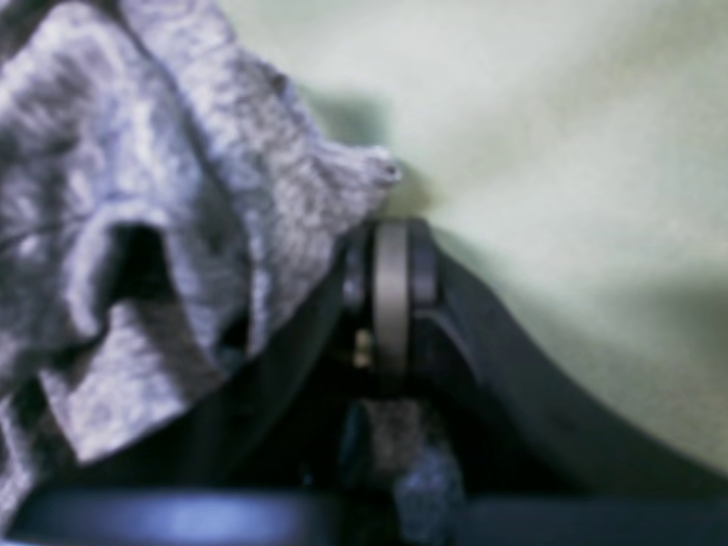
Query: How much distance separates the camera from the point at (588, 84)? Tell me briefly.
Result: In camera coordinates, the point at (588, 84) has a depth of 4.2 inches.
Query: distance from camera to the point at (545, 386)? Tell me briefly.
Result: The point at (545, 386) sits 2.4 inches from the camera.
Query: How long would a straight line from the point at (588, 84) to the point at (394, 425) be? Tell me briefly.
Result: The real-world distance between the point at (588, 84) and the point at (394, 425) is approximately 4.1 inches.
Query: Tell me how far into the scene the point at (542, 89) sits, measured from the camera. Tell me briefly.
Result: Along the camera's viewing axis, the point at (542, 89) is 4.4 inches out.
Query: depth from camera for the point at (528, 286)
Tell me briefly.
Result: The point at (528, 286) is at a depth of 4.4 inches.
